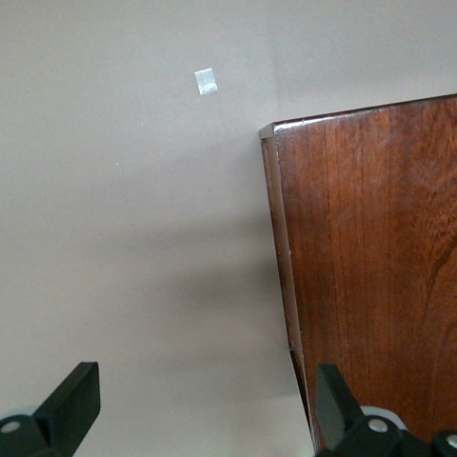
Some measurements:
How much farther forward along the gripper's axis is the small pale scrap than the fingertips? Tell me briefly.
Looks like 0.349 m.
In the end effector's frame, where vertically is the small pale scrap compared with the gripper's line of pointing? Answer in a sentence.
It's 0.235 m up.
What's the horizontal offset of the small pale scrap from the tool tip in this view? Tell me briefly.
0.024 m to the left or so.
